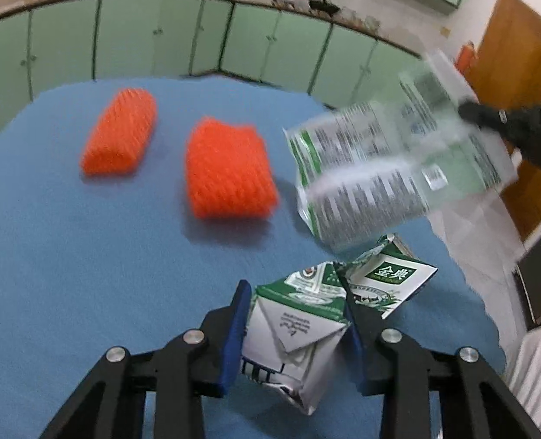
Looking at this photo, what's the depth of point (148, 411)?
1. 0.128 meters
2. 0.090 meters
2. 0.090 meters
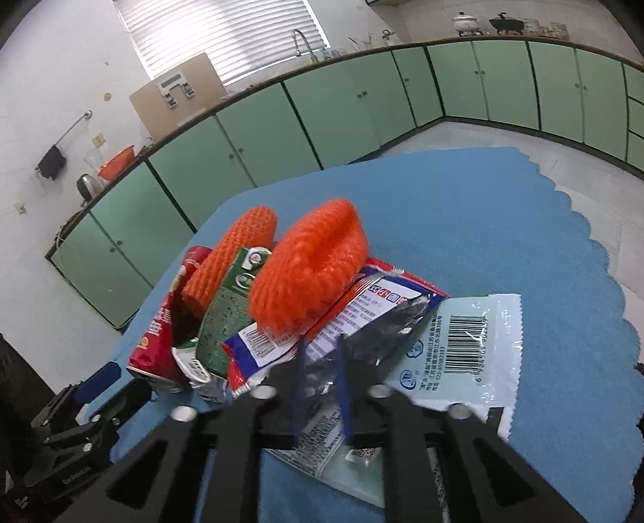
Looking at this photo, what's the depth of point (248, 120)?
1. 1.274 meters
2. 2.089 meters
1. 1.274 meters
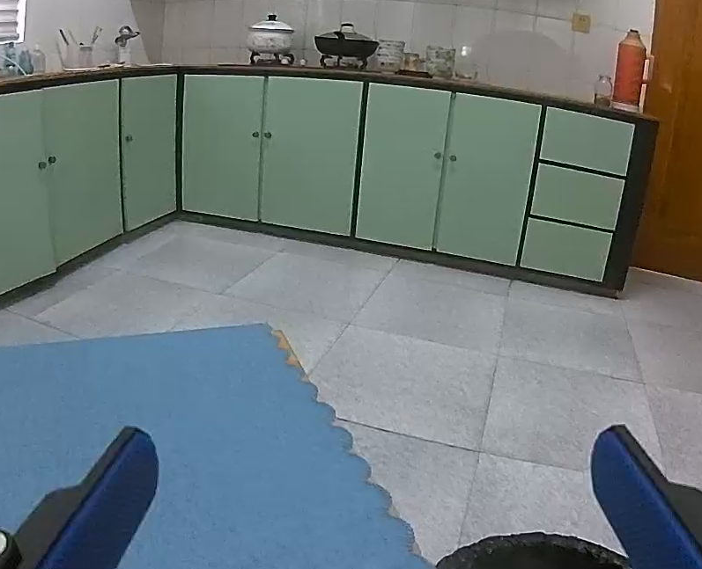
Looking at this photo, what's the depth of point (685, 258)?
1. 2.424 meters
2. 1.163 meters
1. 2.424 meters
